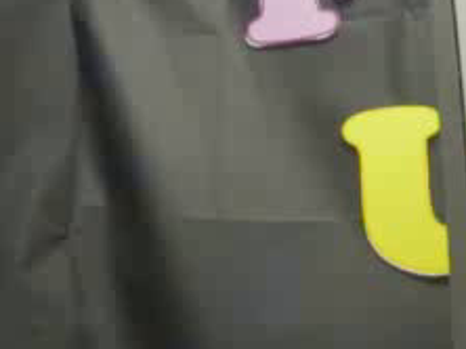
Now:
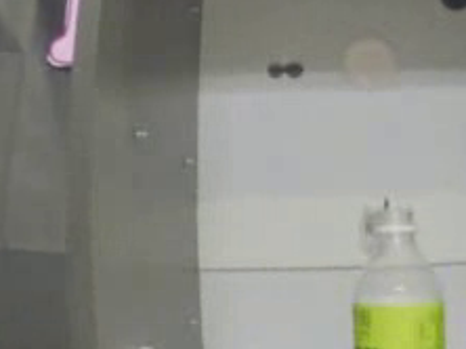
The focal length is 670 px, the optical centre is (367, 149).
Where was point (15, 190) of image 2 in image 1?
[230, 165]
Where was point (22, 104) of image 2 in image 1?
[225, 85]
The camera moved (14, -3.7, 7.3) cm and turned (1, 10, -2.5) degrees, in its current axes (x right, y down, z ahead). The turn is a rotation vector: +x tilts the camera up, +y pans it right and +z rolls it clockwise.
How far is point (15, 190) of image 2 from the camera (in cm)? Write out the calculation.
Same point in image 1: (230, 165)
Lens distortion: too large to triangulate
Depth ≈ 93.5 cm
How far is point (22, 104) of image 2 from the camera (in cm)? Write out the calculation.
Same point in image 1: (225, 85)
Lens distortion: too large to triangulate
Depth ≈ 98.7 cm
